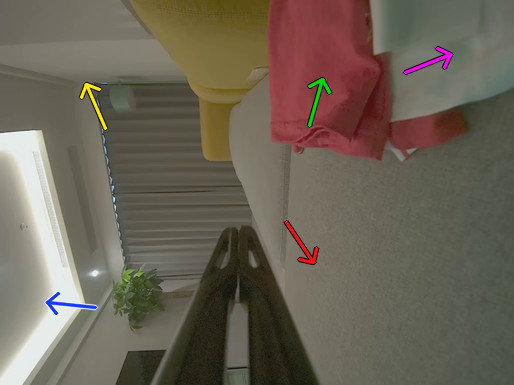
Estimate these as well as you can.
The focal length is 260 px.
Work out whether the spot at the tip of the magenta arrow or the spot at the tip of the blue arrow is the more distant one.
The spot at the tip of the blue arrow, by depth.

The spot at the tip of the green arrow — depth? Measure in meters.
Maybe 0.17 m.

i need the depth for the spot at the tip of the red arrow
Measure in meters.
Close to 0.30 m.

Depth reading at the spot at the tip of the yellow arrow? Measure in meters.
I'd say 3.38 m.

